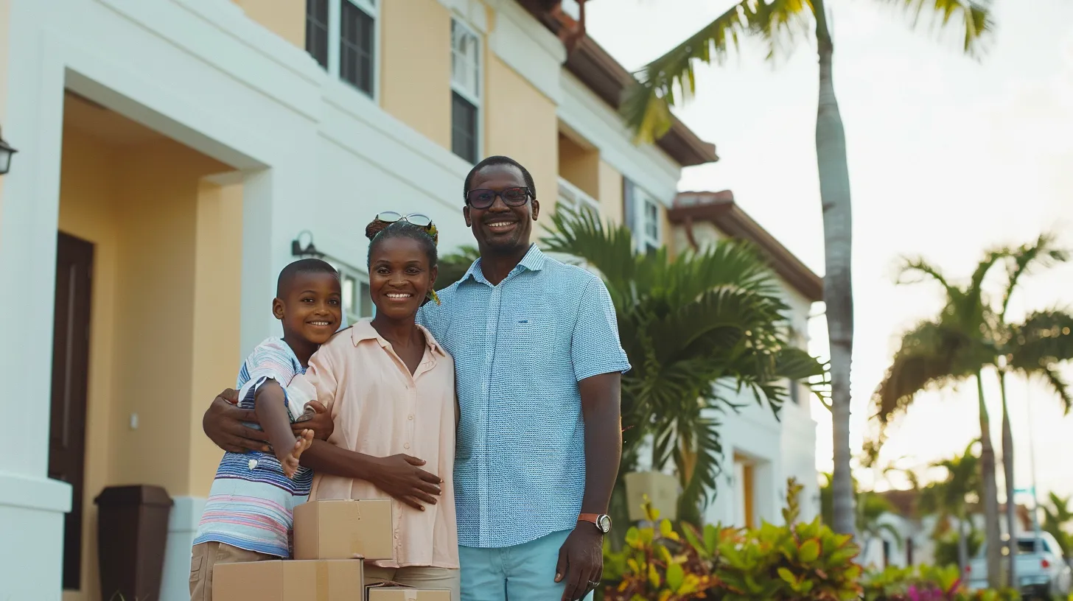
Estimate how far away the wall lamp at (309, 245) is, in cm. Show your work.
Endpoints: (292, 254), (325, 254)
Real size ~ 23.1 cm
Size in pixels = 325 - 292 = 33 px
Focal length ~ 1270 px
Depth = focal length * real size / size in pixels = 1270 * 23.1 / 33 = 889.0 cm
